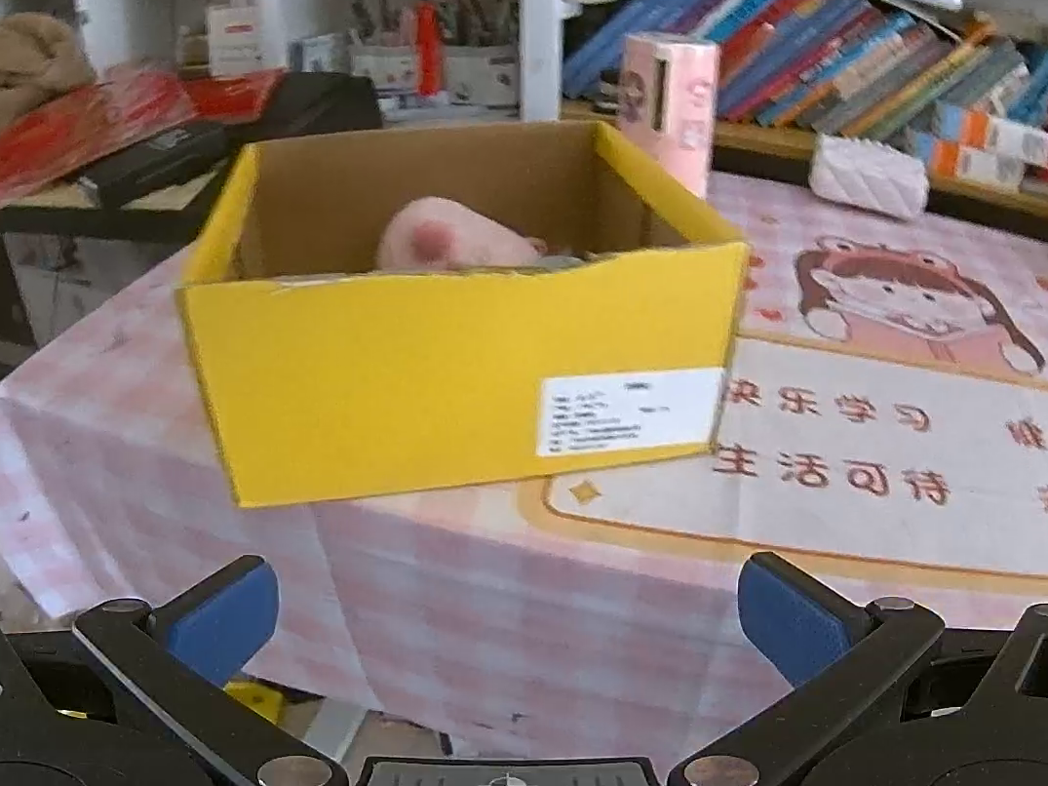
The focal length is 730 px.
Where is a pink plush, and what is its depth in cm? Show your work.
Pixel: (435, 233)
Edge pixels: (384, 234), (517, 234)
Apparent span = 517 - 384 = 133 px
Actual span ≈ 8.0 cm
Depth = focal length * actual span / apparent span = 730 * 8.0 / 133 = 43.9 cm
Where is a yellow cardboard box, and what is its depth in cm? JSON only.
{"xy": [342, 378], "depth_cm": 28.6}
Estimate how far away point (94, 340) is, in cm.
44.1
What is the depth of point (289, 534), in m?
0.348
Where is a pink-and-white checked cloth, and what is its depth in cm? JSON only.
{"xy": [467, 612], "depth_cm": 33.6}
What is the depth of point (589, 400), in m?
0.317
